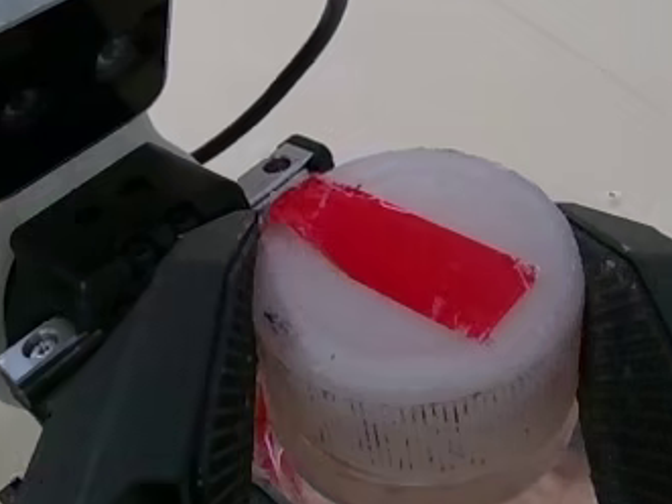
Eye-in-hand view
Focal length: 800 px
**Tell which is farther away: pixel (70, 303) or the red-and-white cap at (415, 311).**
Pixel (70, 303)

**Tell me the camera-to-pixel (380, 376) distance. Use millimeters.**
Approximately 81mm

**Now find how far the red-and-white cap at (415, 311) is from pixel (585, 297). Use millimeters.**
Approximately 20mm

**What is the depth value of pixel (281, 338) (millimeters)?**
Approximately 87mm

